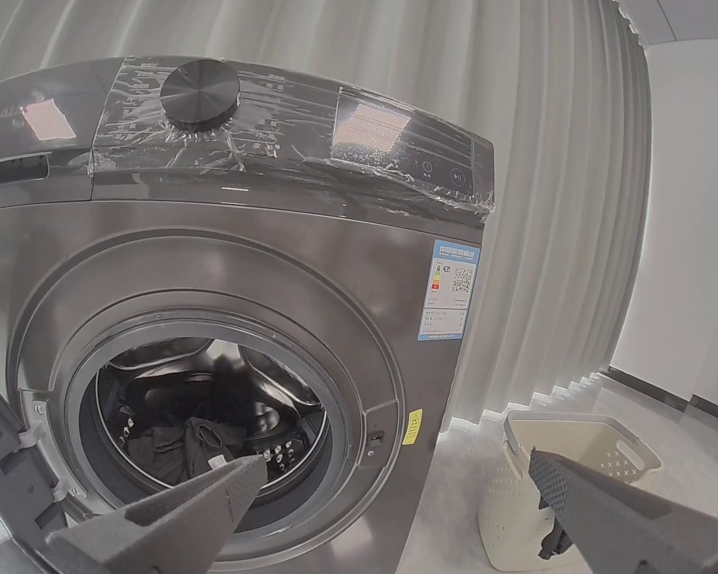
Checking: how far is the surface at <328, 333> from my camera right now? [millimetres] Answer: 266 millimetres
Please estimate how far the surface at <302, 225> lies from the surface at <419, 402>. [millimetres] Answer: 241 millimetres
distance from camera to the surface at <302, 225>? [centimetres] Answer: 23 centimetres
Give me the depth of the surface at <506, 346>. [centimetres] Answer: 106 centimetres
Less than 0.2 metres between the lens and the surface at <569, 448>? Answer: no
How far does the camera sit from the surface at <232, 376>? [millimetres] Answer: 531 millimetres
